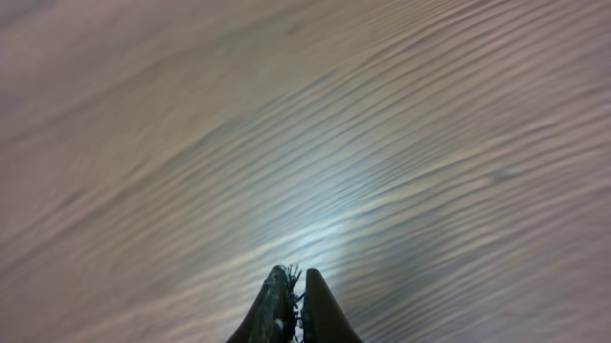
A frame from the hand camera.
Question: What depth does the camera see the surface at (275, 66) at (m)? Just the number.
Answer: 0.299

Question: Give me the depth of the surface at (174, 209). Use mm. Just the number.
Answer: 276

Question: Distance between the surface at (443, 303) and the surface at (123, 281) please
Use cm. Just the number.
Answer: 26.2

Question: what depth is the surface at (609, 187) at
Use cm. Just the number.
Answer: 23.1

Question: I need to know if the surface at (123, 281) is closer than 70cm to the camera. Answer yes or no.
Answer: Yes

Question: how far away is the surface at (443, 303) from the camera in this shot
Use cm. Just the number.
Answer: 22.7

